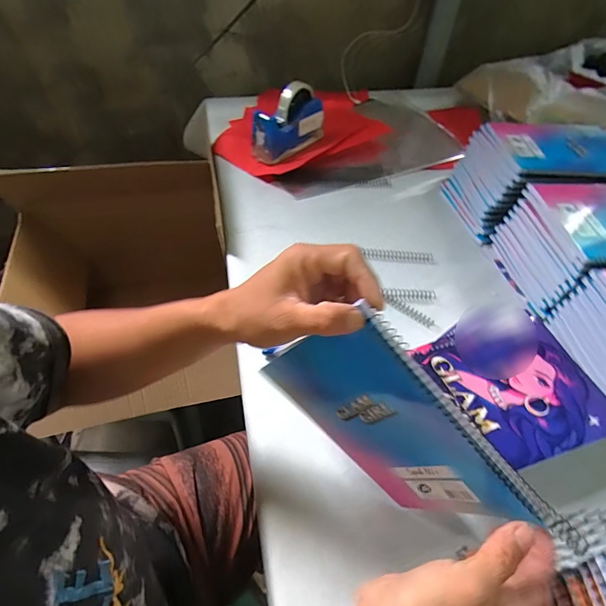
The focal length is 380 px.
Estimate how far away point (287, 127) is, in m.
0.70
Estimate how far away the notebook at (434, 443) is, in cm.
30.2
